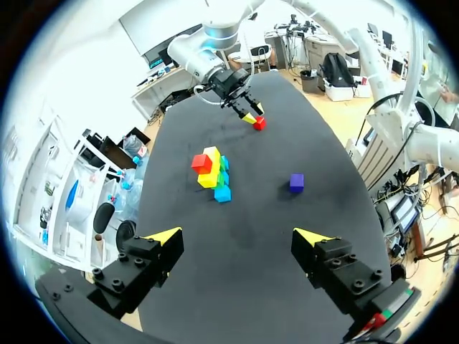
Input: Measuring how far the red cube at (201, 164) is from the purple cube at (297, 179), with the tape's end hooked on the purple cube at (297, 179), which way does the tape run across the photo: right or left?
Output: Left
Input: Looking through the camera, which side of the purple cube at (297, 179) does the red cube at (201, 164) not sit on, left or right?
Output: Right
